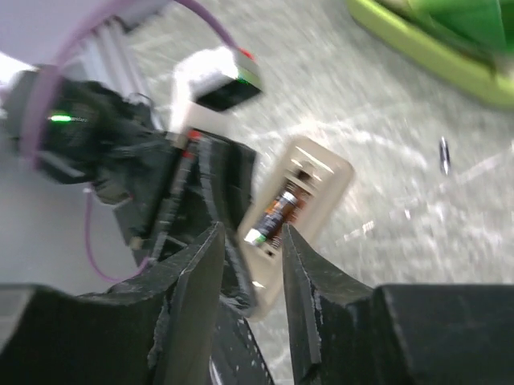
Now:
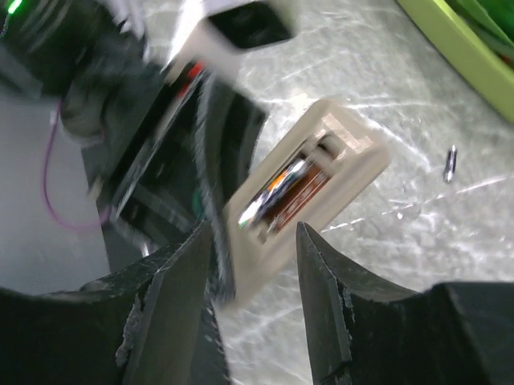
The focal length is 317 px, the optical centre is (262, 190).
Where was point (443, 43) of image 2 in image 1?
[409, 50]
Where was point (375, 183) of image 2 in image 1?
[377, 187]
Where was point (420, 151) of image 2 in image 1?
[412, 149]
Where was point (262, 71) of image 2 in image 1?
[255, 112]
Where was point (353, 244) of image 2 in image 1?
[369, 247]
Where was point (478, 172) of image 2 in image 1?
[473, 157]
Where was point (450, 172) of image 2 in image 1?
[446, 162]
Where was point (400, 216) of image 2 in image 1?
[407, 212]
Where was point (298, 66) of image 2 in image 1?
[286, 99]
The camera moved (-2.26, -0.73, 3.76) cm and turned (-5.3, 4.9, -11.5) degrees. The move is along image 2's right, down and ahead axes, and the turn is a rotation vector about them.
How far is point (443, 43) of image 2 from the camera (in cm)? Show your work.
Match in image 1: (409, 50)
Lens distortion: small
Without the rotation = (409, 50) rotated by (5.3, -4.9, 11.5) degrees = (410, 50)
Parallax in x = 410 - 443 = -33 px
Pixels from centre = 410 - 262 = 148 px
Depth = (focal length * move right - pixels from centre * move ahead) / parallax = (317 * (-2.26) - 148 * 3.76) / (-33) = (-716.42 - 556.48) / (-33) = -1272.9 / (-33) = 38.6 cm
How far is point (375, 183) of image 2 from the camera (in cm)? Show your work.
Match in image 1: (377, 187)
Lens distortion: small
Without the rotation = (377, 187) rotated by (5.3, -4.9, 11.5) degrees = (349, 178)
Parallax in x = 349 - 375 = -26 px
Pixels from centre = 349 - 262 = 87 px
Depth = (focal length * move right - pixels from centre * move ahead) / parallax = (317 * (-2.26) - 87 * 3.76) / (-26) = (-716.42 - 327.12) / (-26) = -1043.54 / (-26) = 40.1 cm
